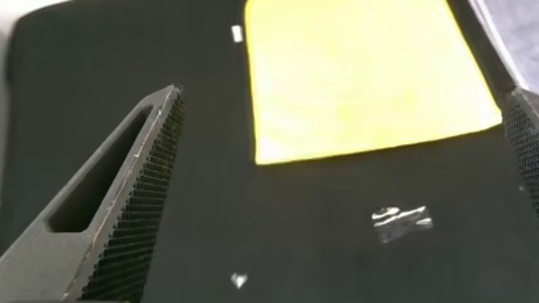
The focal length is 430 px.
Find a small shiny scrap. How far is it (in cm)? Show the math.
Position in the image: (399, 219)
Endpoints: (375, 229), (428, 211)
Size in pixels = √((428 - 375)² + (229 - 211)²) = 56 px
Physical size ≈ 6.1 cm
Depth = focal length × physical size / size in pixels = 430 × 6.1 / 56 = 46.8 cm
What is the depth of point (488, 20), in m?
0.561
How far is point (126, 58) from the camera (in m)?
0.581
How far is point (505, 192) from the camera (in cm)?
45.6
